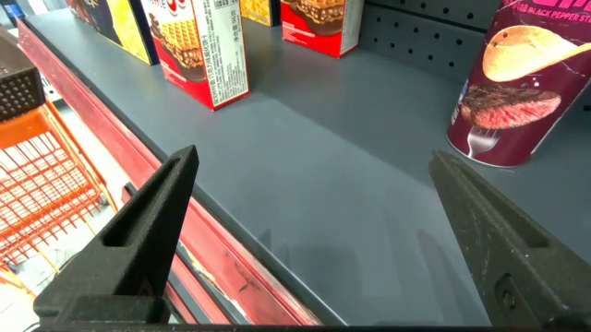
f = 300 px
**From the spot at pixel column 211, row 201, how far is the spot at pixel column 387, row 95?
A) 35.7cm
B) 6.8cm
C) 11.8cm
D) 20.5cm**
D)

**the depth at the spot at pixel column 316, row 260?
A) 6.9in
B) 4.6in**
A)

